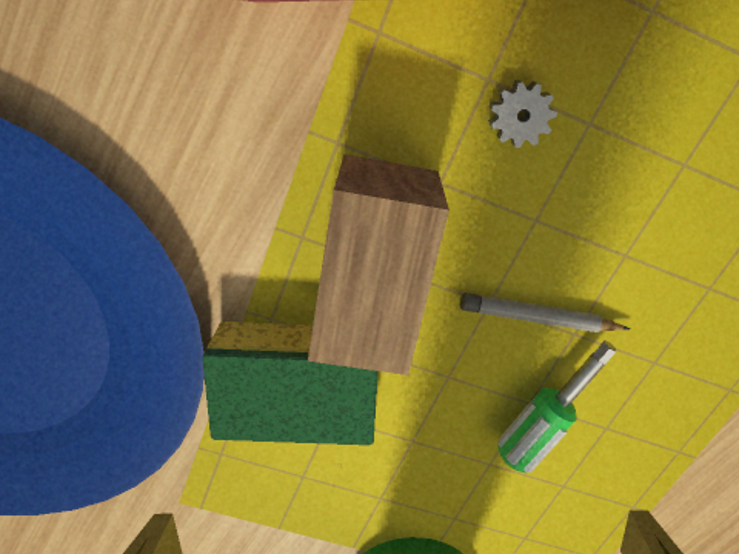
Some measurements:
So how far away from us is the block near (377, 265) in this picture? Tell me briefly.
The distance between the lens and the block near (377, 265) is 21.9 centimetres.
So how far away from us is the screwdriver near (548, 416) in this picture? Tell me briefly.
The distance between the lens and the screwdriver near (548, 416) is 29.5 centimetres.
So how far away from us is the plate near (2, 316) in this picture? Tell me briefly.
The distance between the lens and the plate near (2, 316) is 29.7 centimetres.
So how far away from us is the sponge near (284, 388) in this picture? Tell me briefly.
The distance between the lens and the sponge near (284, 388) is 28.0 centimetres.
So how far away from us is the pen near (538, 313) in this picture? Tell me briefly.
The distance between the lens and the pen near (538, 313) is 27.8 centimetres.
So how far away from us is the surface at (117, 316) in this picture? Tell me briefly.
The distance between the lens and the surface at (117, 316) is 29.1 centimetres.
